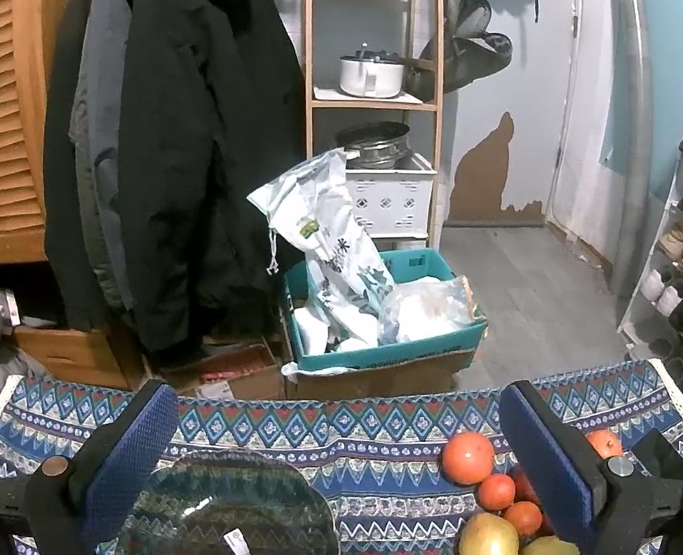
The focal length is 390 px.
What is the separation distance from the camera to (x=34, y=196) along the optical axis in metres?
0.599

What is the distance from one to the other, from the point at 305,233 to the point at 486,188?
55.27 inches

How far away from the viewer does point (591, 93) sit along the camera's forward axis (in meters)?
1.394

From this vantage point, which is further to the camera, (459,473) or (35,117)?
(35,117)

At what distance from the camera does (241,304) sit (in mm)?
764

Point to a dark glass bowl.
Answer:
(225, 543)

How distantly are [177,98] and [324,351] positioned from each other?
1.620 ft

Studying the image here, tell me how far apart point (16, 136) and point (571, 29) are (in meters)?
2.094

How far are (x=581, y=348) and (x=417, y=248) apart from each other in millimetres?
747

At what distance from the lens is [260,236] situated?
26.75 inches

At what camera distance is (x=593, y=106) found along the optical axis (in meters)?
1.406

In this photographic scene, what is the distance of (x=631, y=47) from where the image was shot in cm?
102.8

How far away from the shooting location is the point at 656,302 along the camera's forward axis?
0.980 meters

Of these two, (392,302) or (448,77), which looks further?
(448,77)

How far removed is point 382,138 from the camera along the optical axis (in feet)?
2.980

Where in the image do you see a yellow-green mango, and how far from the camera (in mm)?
(489, 537), 311 mm

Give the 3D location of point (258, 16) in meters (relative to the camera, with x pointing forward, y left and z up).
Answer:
(0.723, 0.186, 0.588)

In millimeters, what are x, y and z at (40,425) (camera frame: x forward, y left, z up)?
(425, 450, -226)

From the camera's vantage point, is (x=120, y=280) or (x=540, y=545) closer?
(x=540, y=545)
